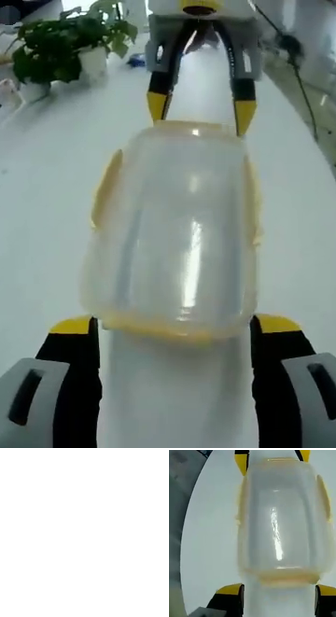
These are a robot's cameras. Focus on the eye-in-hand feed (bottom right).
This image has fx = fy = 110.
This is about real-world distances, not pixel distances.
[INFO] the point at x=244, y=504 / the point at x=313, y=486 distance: 157 mm
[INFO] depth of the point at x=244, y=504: 222 mm
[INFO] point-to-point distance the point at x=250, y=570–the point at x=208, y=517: 144 mm
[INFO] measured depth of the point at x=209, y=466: 311 mm
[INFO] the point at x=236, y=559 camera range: 193 mm
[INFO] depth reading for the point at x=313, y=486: 205 mm
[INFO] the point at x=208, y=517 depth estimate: 236 mm
